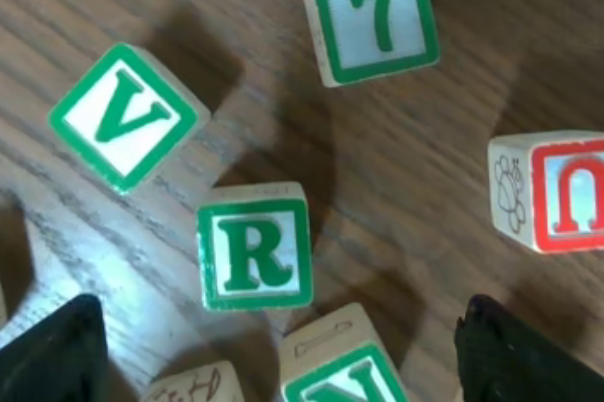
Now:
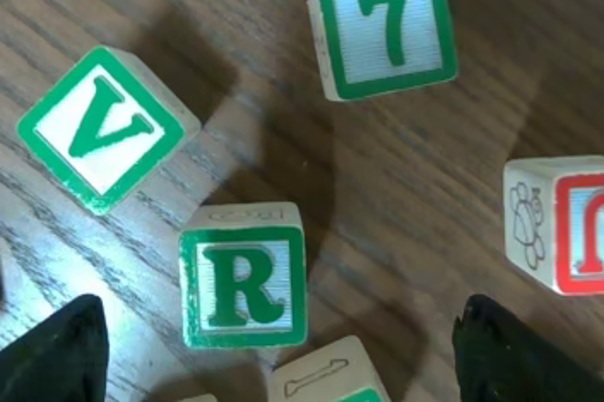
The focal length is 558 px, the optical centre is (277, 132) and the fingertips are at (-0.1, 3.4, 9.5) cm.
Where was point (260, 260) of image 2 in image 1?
[269, 229]
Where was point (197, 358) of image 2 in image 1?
[213, 327]
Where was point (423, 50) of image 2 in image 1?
[408, 38]
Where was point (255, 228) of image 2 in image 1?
[264, 201]
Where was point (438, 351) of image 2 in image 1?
[435, 315]
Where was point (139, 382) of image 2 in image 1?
[161, 351]
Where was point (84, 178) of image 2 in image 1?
[109, 162]
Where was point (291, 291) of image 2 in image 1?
[298, 257]
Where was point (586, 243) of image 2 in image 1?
[560, 206]
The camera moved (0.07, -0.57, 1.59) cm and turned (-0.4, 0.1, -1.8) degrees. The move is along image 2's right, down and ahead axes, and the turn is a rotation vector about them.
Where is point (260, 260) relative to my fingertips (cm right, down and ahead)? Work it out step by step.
Match in image 1: (269, 229)
Lens distortion: small
Without the rotation = (269, 229) rotated by (0.4, -0.1, 1.8) degrees = (265, 225)
Disparity in y = 225 - 260 = -35 px
Pixels from centre = 225 - 132 = 93 px
Depth = (focal length * move down - pixels from centre * move ahead) / disparity = (558 * (-0.57) - 93 * 1.59) / (-35) = (-318.06 - 147.87) / (-35) = -465.93 / (-35) = 13.3 cm
Right of the camera = (x - centre x) * depth / focal length = (260 - 277) * 13.3 / 558 = -0.4 cm
Down from the camera = (y - centre y) * depth / focal length = (260 - 132) * 13.3 / 558 = 3.1 cm
Offset = (right, down, depth) - fingertips = (-0.4, 3.1, 13.3) - (-0.1, 3.4, 9.5) = (-0.3, -0.3, 3.8) cm
Is that point where the fingertips would close? no
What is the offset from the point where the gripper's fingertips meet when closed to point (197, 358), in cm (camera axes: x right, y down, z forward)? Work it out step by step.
Match in image 1: (213, 327)
Lens distortion: small
Without the rotation = (213, 327) rotated by (0.4, -0.1, 1.8) degrees = (206, 321)
Disparity in y = 321 - 358 = -37 px
Pixels from centre = 321 - 132 = 189 px
Depth = (focal length * move down - pixels from centre * move ahead) / disparity = (558 * (-0.57) - 189 * 1.59) / (-37) = (-318.06 - 300.51) / (-37) = -618.57 / (-37) = 16.7 cm
Right of the camera = (x - centre x) * depth / focal length = (197 - 277) * 16.7 / 558 = -2.4 cm
Down from the camera = (y - centre y) * depth / focal length = (358 - 132) * 16.7 / 558 = 6.8 cm
Offset = (right, down, depth) - fingertips = (-2.4, 6.8, 16.7) - (-0.1, 3.4, 9.5) = (-2.3, 3.4, 7.2) cm
Is that point where the fingertips would close? no
